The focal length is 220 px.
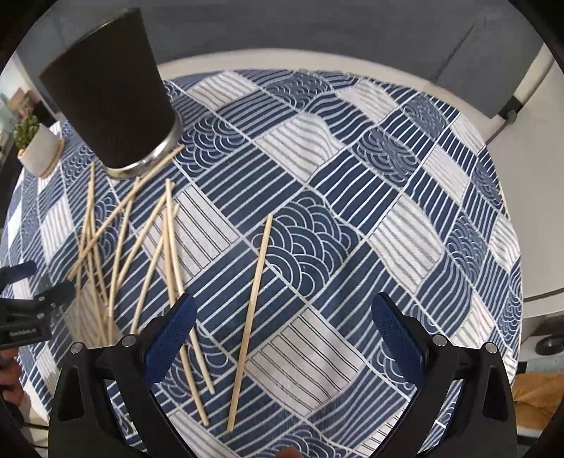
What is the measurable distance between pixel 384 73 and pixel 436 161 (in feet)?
0.73

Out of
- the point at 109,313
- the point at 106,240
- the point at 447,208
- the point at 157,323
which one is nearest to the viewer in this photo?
the point at 157,323

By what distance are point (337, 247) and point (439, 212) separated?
13.9 centimetres

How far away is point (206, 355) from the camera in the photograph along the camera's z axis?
146 mm

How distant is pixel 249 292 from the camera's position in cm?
16.4

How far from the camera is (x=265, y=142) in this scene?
211mm

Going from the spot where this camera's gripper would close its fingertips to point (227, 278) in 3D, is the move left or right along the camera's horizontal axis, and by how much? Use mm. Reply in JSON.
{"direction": "left", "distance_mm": 44}

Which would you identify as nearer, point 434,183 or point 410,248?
point 410,248

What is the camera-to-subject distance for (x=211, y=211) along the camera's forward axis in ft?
0.60

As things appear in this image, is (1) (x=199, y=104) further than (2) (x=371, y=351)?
Yes

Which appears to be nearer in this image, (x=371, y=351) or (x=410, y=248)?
(x=371, y=351)

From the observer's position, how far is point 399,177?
8.16 inches

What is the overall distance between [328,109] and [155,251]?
247 millimetres

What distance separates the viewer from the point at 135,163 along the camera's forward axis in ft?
0.60

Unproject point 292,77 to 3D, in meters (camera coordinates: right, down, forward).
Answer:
(0.016, -0.227, 0.254)

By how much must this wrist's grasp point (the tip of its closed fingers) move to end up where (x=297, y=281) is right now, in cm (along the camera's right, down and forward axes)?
(1.2, 0.1, 3.9)

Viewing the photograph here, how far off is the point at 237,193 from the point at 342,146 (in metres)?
0.12

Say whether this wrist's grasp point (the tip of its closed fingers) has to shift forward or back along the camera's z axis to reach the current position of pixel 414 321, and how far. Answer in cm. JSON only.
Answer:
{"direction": "back", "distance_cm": 5.3}

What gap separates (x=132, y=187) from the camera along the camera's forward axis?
0.617ft

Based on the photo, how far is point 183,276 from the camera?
165 mm

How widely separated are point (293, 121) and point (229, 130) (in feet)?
0.24

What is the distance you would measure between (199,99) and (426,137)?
0.32 m

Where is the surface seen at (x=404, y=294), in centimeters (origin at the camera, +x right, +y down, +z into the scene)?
(11.1, 5.4, 16.8)

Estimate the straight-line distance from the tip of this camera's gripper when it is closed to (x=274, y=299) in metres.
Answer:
0.04

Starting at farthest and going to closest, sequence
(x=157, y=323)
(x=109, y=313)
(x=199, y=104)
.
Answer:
(x=199, y=104)
(x=109, y=313)
(x=157, y=323)

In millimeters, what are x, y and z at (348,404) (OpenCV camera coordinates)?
(57, 144, 135)

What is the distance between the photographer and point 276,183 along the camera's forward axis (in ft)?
0.64
